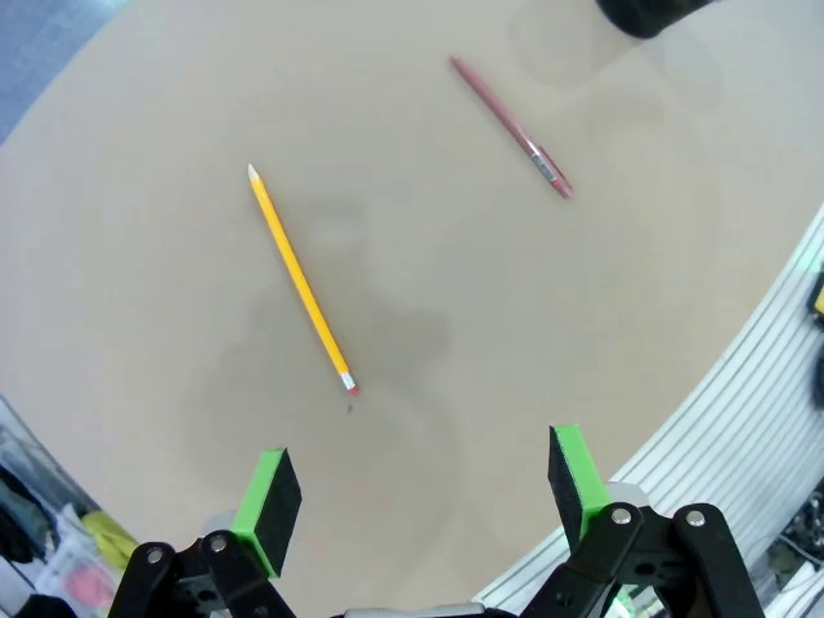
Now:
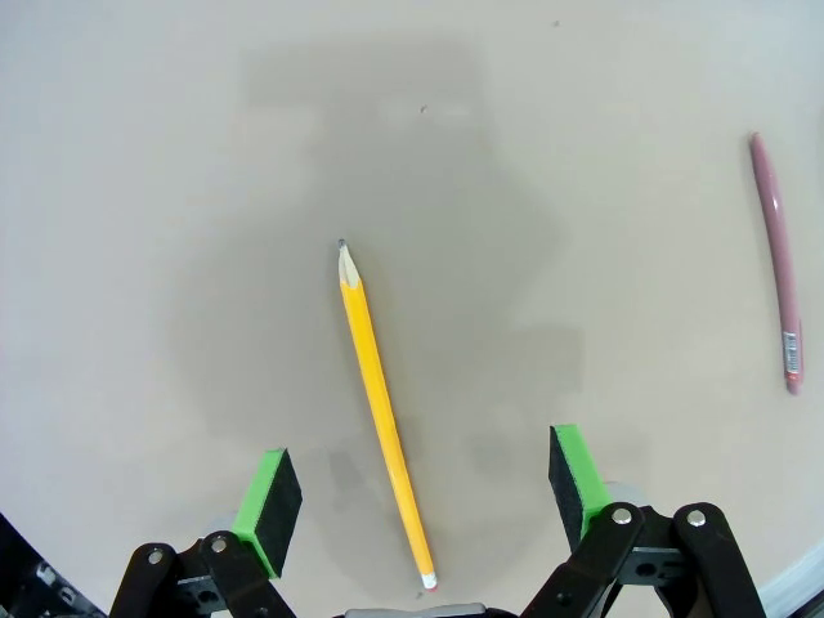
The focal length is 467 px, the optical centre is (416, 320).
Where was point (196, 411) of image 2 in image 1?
[186, 283]
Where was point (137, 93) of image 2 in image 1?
[145, 123]
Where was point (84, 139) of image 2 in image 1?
[118, 150]
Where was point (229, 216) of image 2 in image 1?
[196, 168]
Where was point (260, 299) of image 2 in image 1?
[215, 205]
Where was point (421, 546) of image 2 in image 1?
[333, 346]
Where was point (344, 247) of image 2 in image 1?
[250, 166]
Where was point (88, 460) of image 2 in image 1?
[118, 350]
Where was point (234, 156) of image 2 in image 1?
[196, 141]
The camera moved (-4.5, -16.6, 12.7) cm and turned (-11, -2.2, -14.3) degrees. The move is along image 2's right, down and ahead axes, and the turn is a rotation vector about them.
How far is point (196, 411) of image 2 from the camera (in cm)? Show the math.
Same point in image 1: (186, 283)
Lens distortion: too large to triangulate
Estimated depth ≈ 18.3 cm
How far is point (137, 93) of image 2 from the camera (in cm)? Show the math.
Same point in image 1: (145, 123)
Lens distortion: too large to triangulate
Estimated depth ≈ 13.5 cm
